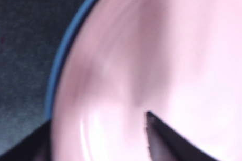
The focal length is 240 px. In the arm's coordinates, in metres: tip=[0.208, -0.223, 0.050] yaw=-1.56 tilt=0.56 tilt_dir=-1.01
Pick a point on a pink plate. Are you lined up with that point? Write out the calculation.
Pink plate: at (168, 51)
Going straight down, the gripper lands at: (106, 119)
Gap right in the image ≈ 0.029 m
Gap up in the image ≈ 0.035 m
Image right, in the arm's axes = (cos(yaw), sin(yaw)) = (cos(-1.56), sin(-1.56)) = (0.011, -1.000)
Image up, in the arm's axes = (-sin(yaw), cos(yaw)) = (1.000, 0.011)
Move = gap right × image right + gap up × image up = 0.029 × (0.011, -1.000) + 0.035 × (1.000, 0.011) = (0.035, -0.029) m
Goal = tip + move = (0.208, -0.223) + (0.035, -0.029) = (0.243, -0.252) m
Length of the move = √(0.035² + (-0.029)²) = 0.045 m
Lined up (within 0.02 m)? 0.045 ≥ 0.02, so no
